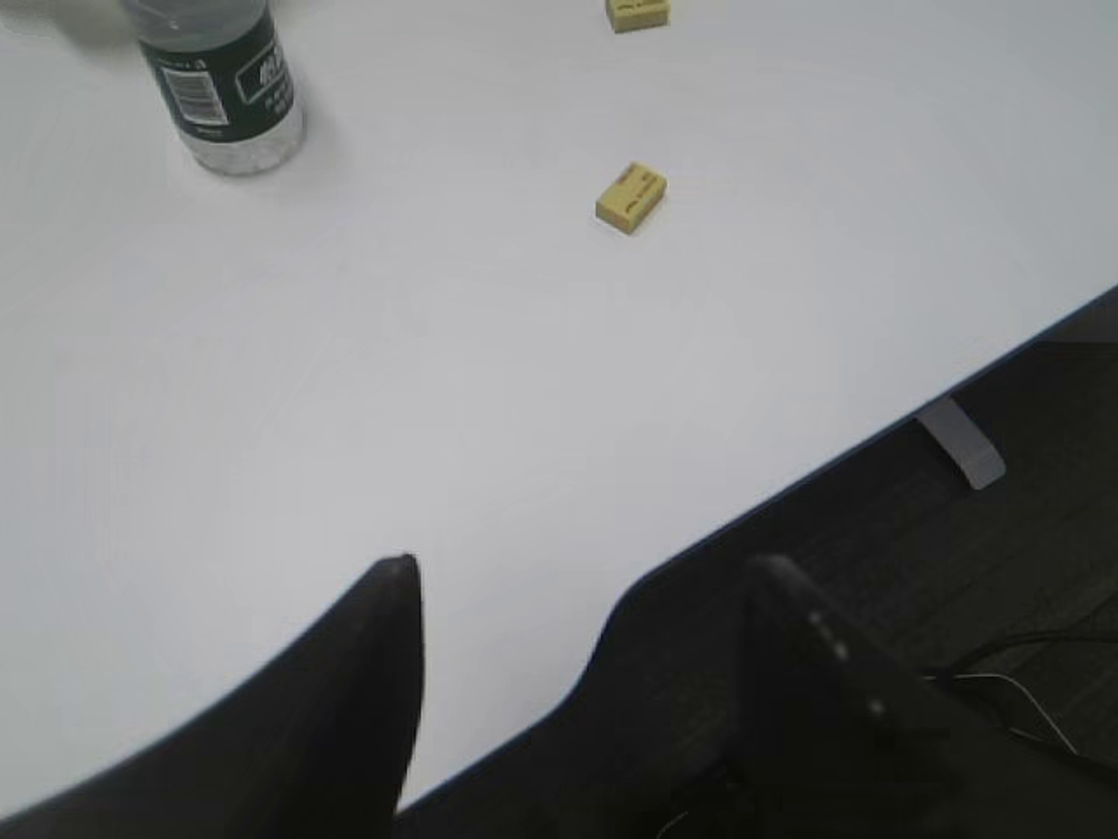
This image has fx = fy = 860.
Query: Grasp planning: width of the yellow eraser @ column 638, row 191, in cm?
Result: 2.1
